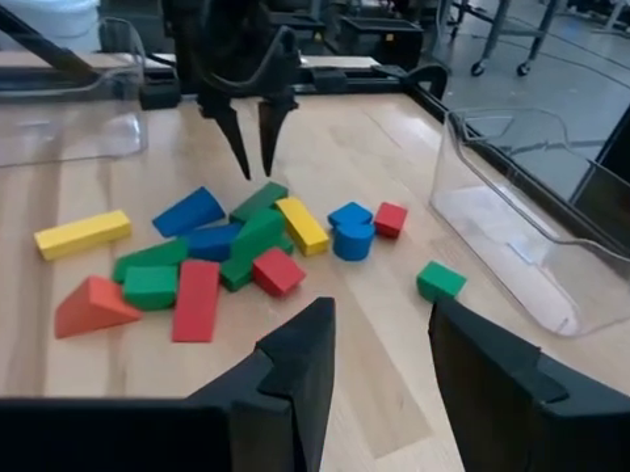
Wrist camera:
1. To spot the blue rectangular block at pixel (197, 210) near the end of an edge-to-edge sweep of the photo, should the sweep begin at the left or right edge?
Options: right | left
right
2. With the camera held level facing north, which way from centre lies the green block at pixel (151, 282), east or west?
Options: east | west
west
